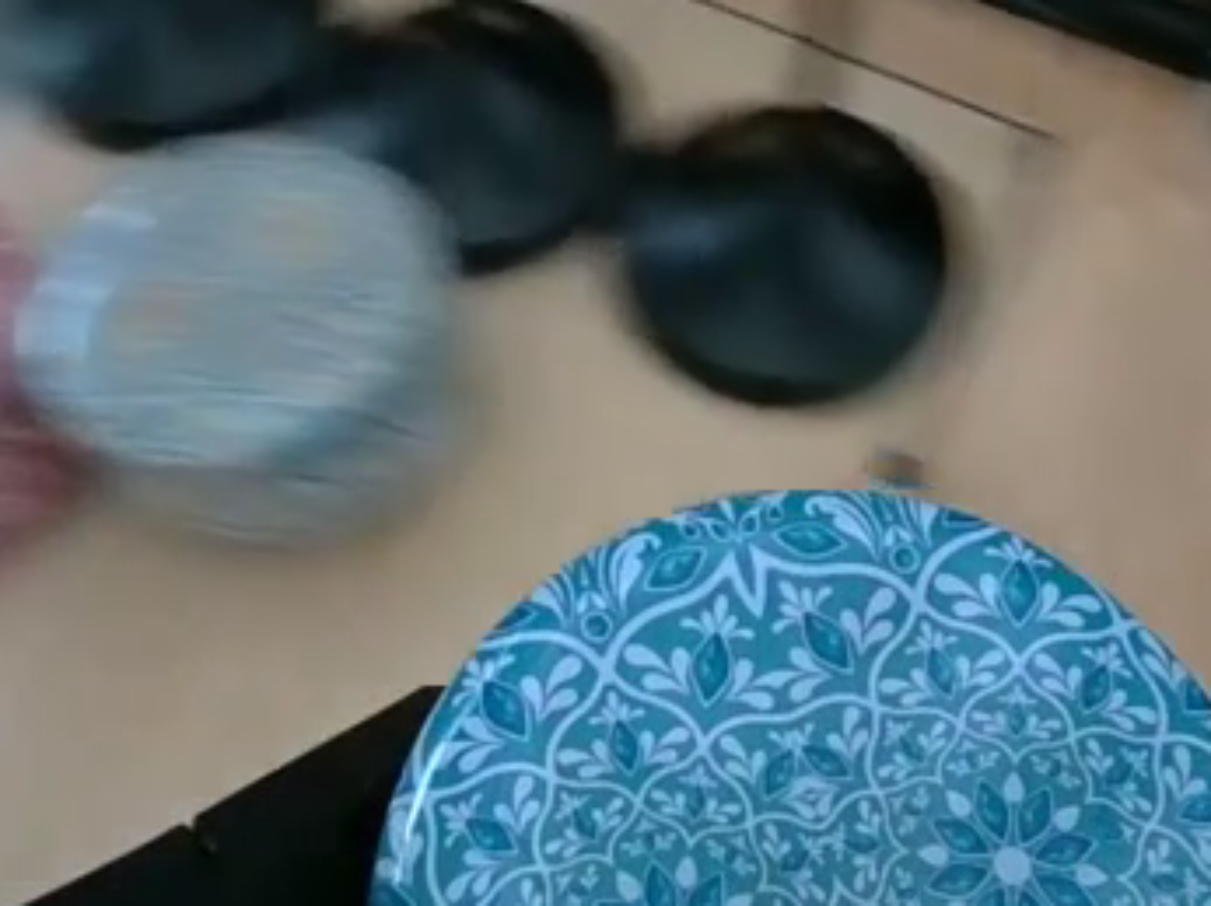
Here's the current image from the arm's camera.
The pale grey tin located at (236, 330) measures 6.4 centimetres across.
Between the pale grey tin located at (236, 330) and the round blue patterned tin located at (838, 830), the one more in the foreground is the round blue patterned tin.
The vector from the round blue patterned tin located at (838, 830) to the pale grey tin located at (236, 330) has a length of 13.0 centimetres.
